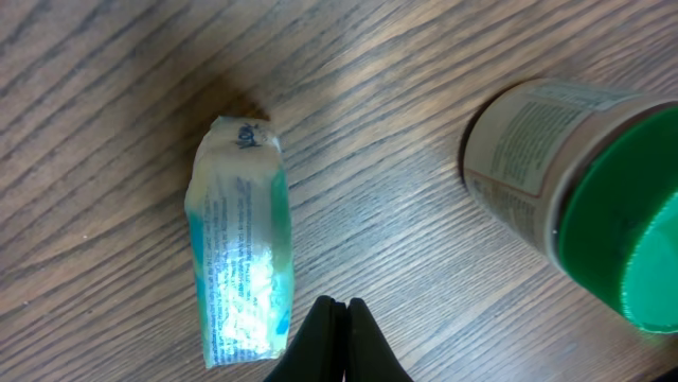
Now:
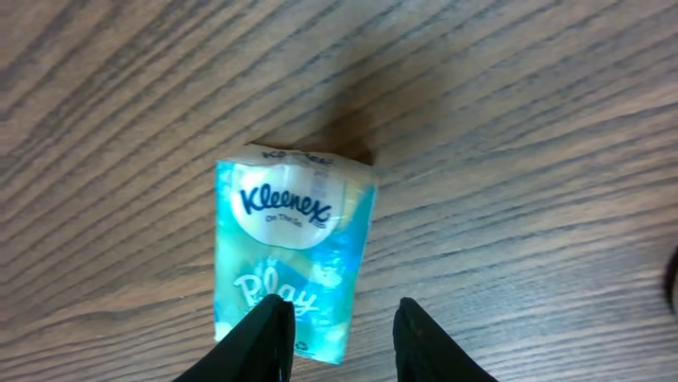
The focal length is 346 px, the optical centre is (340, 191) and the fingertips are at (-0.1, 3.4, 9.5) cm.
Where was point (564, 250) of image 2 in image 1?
[382, 162]
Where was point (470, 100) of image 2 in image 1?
[266, 40]
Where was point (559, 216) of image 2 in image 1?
[370, 134]
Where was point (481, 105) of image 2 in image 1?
[276, 43]
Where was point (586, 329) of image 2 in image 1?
[416, 224]
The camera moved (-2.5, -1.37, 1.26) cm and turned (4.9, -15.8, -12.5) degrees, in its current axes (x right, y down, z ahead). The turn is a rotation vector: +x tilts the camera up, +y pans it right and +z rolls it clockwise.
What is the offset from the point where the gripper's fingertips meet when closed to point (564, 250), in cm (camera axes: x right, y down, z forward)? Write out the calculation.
Same point in image 1: (382, 162)
Lens distortion: small
Corrected for the turn = (382, 162) rotated by (-4.9, 15.8, 12.5) degrees = (486, 212)
Disparity in x = 486 - 564 = -78 px
Pixels from centre = 486 - 340 = 146 px
Depth = (focal length * move right - pixels from centre * move ahead) / disparity = (346 * (-2.5) - 146 * 1.26) / (-78) = (-865 - 183.96) / (-78) = -1048.96 / (-78) = 13.4 cm
Right of the camera ~ 8.8 cm
Down from the camera ~ 2.3 cm
Offset = (right, down, depth) - fingertips = (8.8, 2.3, 13.4) - (-0.1, 3.4, 9.5) = (8.9, -1.1, 3.9) cm
Between the fingers? no
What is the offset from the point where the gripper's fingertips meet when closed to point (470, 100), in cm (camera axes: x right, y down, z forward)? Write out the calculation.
Same point in image 1: (266, 40)
Lens distortion: small
Corrected for the turn = (266, 40) rotated by (-4.9, 15.8, 12.5) degrees = (392, 73)
Disparity in x = 392 - 470 = -78 px
Pixels from centre = 392 - 340 = 52 px
Depth = (focal length * move right - pixels from centre * move ahead) / disparity = (346 * (-2.5) - 52 * 1.26) / (-78) = (-865 - 65.52) / (-78) = -930.52 / (-78) = 11.9 cm
Right of the camera = (x - centre x) * depth / focal length = (470 - 340) * 11.9 / 346 = 4.5 cm
Down from the camera = (y - centre y) * depth / focal length = (100 - 191) * 11.9 / 346 = -3.1 cm
Offset = (right, down, depth) - fingertips = (4.5, -3.1, 11.9) - (-0.1, 3.4, 9.5) = (4.6, -6.5, 2.4) cm
Between the fingers? no
